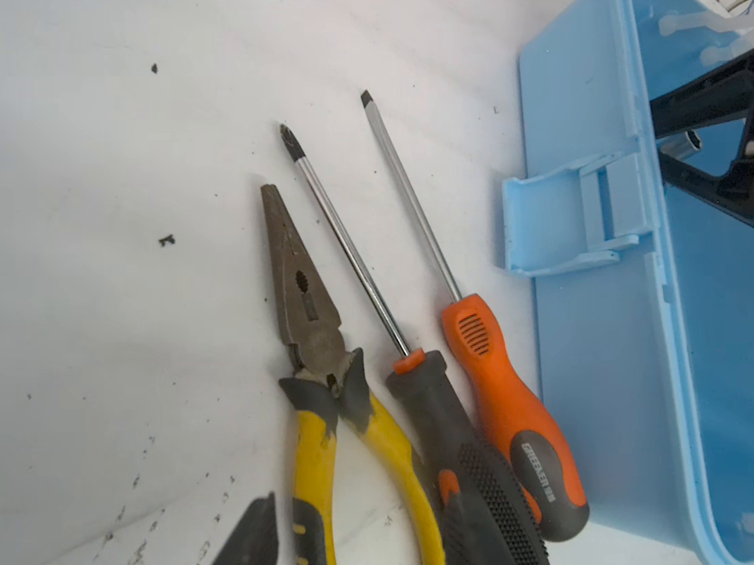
Is the yellow-handled pliers at column 317, row 359 farther than 0.2 m from the gripper's fingertips by straight-line distance? True or false? False
Which way does the light-blue box at column 605, row 359 have to go in the picture to reach the black-handled screwdriver at column 468, row 453? Up or down? Down
Someone wants to drag the orange screwdriver at column 504, row 403 to the yellow-handled pliers at column 317, row 359. Do they drag it right or left in the picture? Left
Is the light-blue box at column 605, row 359 left or right of the fingertips from this viewpoint? Right
which way from the black-handled screwdriver at column 468, row 453 is the gripper in the image, left or right? Left
